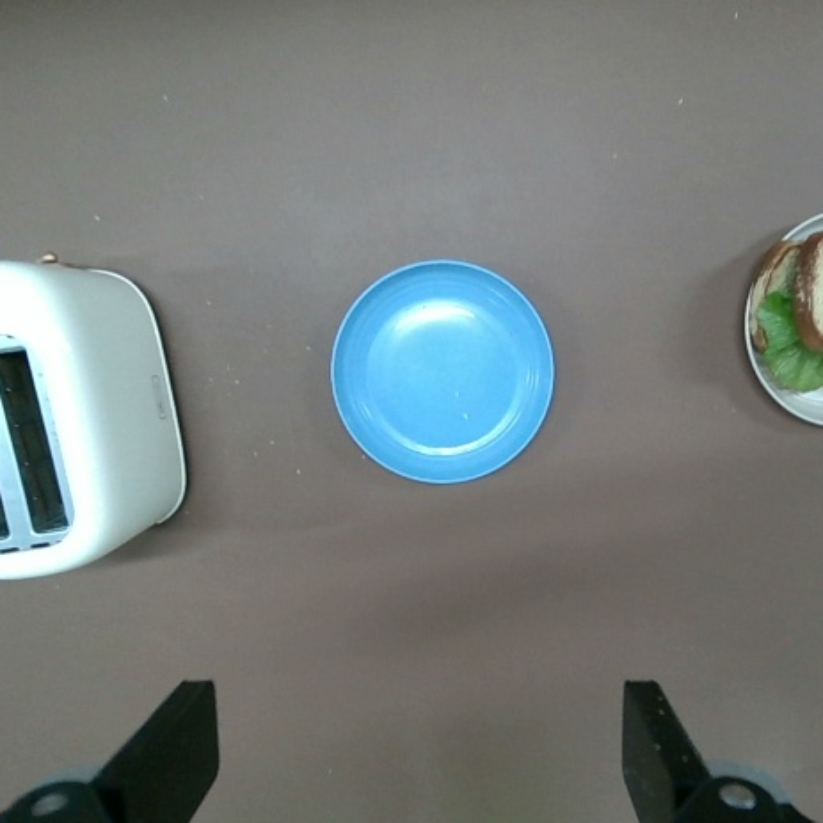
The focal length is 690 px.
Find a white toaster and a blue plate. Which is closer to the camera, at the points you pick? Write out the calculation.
White toaster: pixel (31, 390), depth: about 49.7 cm
Blue plate: pixel (443, 368), depth: about 63.3 cm
Depths: 49.7 < 63.3
Answer: white toaster
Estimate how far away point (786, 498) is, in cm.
67.3
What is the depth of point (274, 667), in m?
0.675
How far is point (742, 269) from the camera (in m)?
0.638
